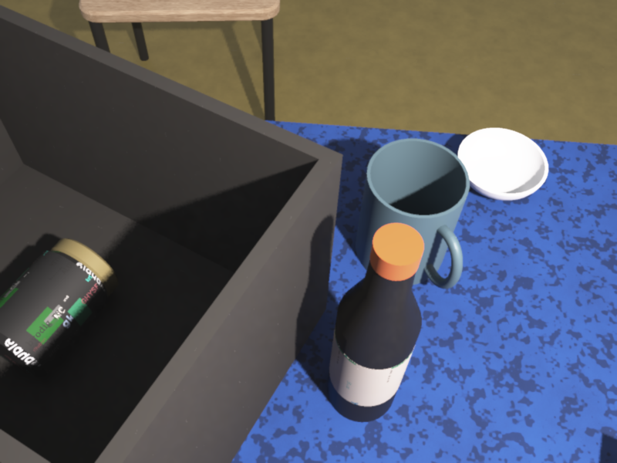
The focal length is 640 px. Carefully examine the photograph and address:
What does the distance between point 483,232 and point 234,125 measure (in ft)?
1.078

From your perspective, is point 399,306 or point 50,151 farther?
point 50,151

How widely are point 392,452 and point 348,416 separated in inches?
1.83

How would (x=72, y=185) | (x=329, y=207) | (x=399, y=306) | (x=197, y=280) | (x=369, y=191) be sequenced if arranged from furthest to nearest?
(x=72, y=185)
(x=197, y=280)
(x=369, y=191)
(x=329, y=207)
(x=399, y=306)

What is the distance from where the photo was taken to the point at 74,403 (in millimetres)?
548

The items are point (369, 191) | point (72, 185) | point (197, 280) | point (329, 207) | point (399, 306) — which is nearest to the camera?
point (399, 306)

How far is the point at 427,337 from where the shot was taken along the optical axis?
0.596 metres

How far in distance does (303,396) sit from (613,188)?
415 mm

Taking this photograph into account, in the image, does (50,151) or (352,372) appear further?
(50,151)

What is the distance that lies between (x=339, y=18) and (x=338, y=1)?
9.1 centimetres

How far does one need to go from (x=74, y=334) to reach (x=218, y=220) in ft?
0.512

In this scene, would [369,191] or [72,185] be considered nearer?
[369,191]

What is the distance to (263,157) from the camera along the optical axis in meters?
0.458

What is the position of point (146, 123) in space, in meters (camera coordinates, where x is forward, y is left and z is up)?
(0.505, 0.128, 0.085)

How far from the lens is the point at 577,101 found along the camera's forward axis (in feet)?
6.324

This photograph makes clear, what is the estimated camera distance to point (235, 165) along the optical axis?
0.484 m

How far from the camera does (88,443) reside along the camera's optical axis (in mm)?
529

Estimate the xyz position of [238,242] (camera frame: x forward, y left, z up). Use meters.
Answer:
(0.574, 0.063, -0.010)

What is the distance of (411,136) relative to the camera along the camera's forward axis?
741mm

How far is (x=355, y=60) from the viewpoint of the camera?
6.574ft

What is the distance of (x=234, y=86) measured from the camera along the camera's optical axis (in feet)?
6.310

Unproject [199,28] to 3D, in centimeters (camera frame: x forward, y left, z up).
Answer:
(207.1, 35.3, 65.7)

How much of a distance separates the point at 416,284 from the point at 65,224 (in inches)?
14.16
